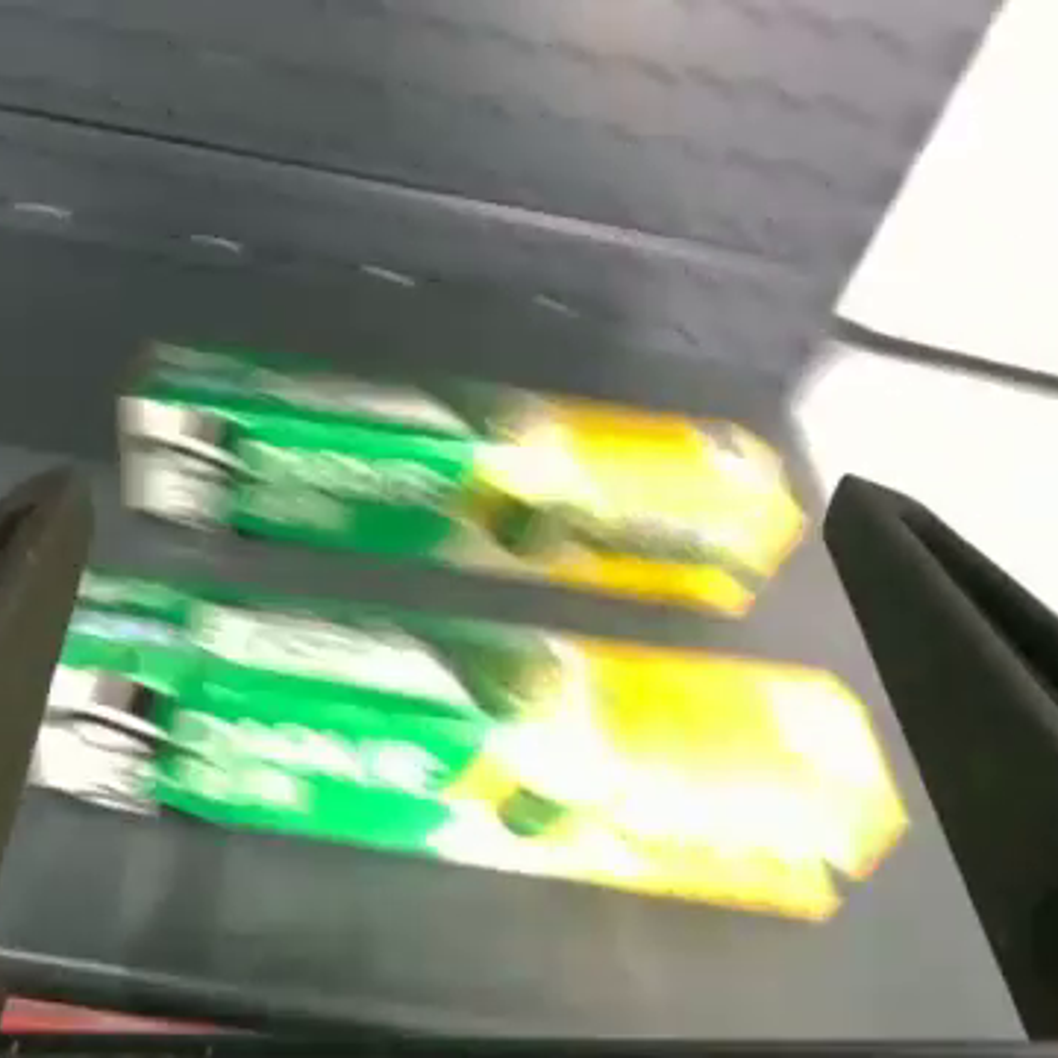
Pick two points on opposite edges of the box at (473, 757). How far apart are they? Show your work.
True size ≈ 6.0 cm
Opposite edges: (457, 863), (495, 625)
Size in pixels = sqrt((495 - 457)^2 + (863 - 625)^2) = 241 px
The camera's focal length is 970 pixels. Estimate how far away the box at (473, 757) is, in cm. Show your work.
Depth = focal length * true size / size in pixels = 970 * 6.0 / 241 = 24.1 cm
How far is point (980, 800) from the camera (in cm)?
9.3
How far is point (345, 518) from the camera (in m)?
0.301
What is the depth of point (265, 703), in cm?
20.8
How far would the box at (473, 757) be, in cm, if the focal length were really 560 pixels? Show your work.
Depth = focal length * true size / size in pixels = 560 * 6.0 / 241 = 13.9 cm
